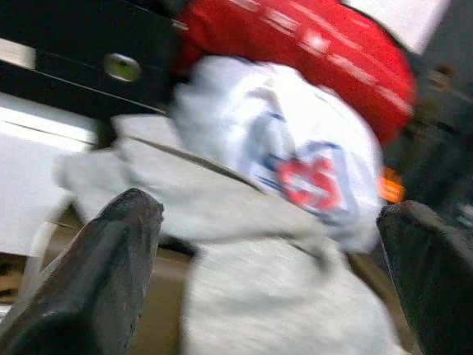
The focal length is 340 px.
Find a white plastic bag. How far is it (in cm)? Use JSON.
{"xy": [250, 117], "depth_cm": 42.8}
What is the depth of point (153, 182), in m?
0.307
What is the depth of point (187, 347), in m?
0.283
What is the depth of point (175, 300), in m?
0.302
